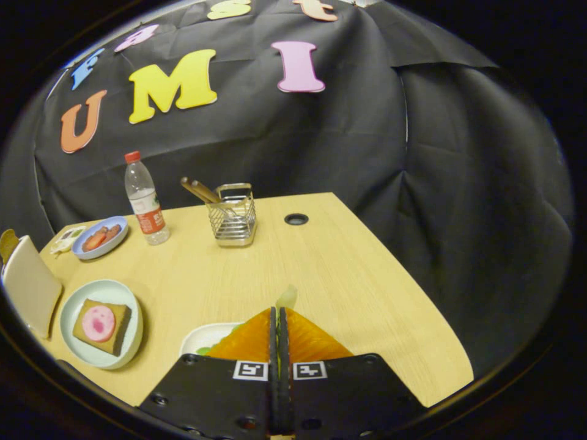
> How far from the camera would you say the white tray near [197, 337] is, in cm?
17.3 cm.
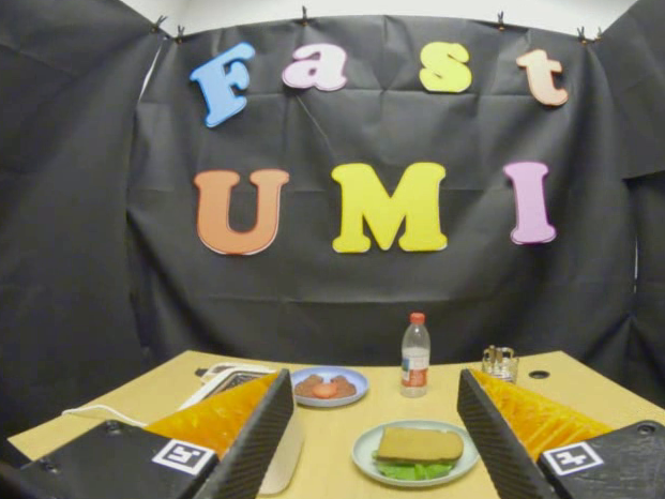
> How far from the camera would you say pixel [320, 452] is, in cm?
49.0 cm.
